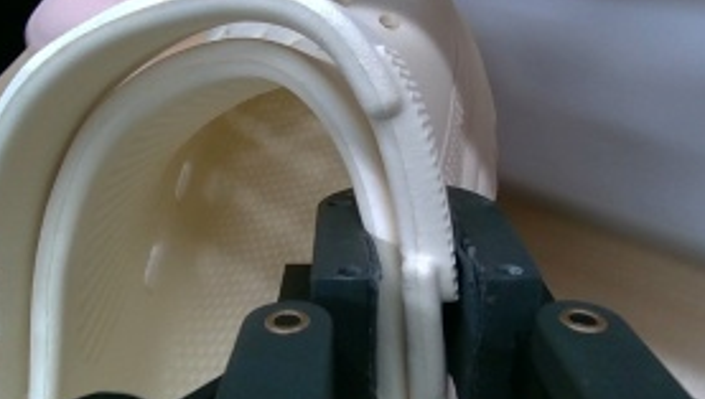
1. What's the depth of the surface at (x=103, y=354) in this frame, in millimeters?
157 mm
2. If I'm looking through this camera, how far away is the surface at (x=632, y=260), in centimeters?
19.4 cm
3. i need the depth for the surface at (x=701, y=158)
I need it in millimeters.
195 mm
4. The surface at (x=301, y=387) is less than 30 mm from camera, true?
nope
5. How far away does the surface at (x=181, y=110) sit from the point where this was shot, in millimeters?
124 mm
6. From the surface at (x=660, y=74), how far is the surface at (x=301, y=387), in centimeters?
21.4 cm
